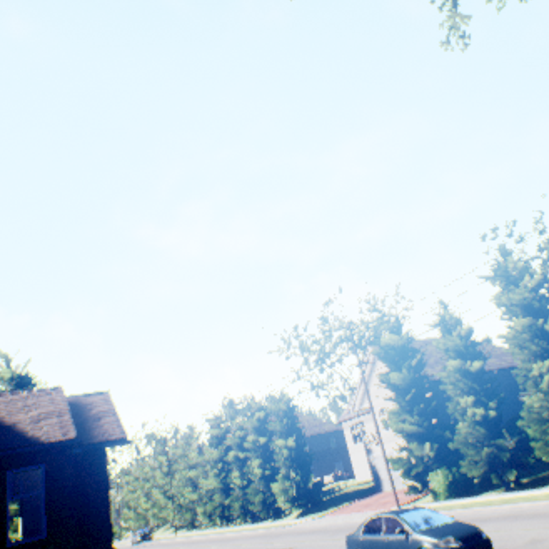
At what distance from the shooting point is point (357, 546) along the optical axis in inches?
688

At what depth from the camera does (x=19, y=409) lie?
19522 millimetres

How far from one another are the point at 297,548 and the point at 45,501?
1568 centimetres

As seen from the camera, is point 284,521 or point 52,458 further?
point 284,521

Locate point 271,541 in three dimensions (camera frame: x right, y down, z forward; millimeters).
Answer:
(-26, 16456, 35389)

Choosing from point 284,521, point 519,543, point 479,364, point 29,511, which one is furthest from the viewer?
point 284,521

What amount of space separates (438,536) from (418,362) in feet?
71.7

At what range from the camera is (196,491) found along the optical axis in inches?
2834

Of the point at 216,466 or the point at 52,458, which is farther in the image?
the point at 216,466

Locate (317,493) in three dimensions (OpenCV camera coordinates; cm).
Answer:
(397, 1850, 4801)

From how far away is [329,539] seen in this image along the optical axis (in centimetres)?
2887

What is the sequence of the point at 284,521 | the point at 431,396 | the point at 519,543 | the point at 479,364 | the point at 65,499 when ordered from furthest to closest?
the point at 284,521
the point at 431,396
the point at 479,364
the point at 65,499
the point at 519,543

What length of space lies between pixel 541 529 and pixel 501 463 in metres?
13.0

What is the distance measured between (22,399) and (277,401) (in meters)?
34.0

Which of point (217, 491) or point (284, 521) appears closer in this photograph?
point (284, 521)

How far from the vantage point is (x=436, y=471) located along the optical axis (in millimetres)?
32698

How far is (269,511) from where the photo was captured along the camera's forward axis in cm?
5294

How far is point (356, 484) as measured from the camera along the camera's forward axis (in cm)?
5150

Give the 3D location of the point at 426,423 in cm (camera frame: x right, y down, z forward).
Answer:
(974, 920, 3442)

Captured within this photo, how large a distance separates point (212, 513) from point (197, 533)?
3.43 m

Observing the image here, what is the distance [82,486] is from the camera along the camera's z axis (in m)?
18.6

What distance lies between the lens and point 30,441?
58.5 feet

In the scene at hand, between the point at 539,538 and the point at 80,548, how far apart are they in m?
14.0
